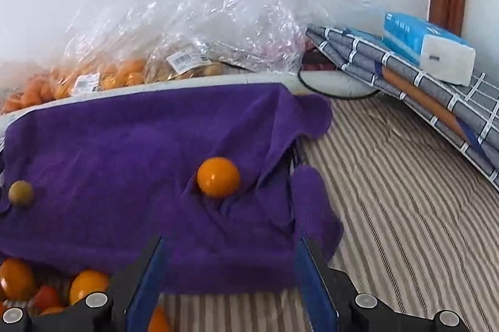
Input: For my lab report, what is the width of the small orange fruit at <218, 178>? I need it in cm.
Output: Approximately 3.3 centimeters.
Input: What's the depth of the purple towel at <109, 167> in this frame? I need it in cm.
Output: Approximately 27.3 centimeters.
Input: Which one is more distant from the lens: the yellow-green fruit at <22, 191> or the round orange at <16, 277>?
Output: The yellow-green fruit.
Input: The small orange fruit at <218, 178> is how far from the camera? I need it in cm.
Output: Approximately 21.9 centimeters.
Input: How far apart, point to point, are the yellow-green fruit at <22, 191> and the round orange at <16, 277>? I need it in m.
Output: Approximately 0.104 meters.
